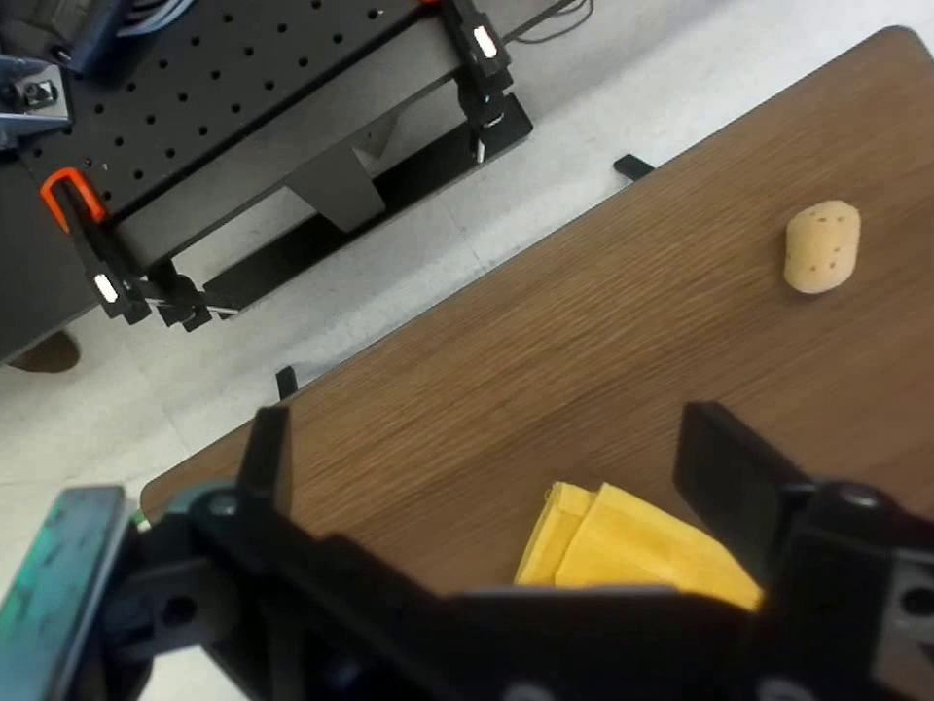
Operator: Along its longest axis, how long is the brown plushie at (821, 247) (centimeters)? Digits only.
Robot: 5.8
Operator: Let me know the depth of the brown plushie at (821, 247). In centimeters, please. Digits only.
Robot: 44.9
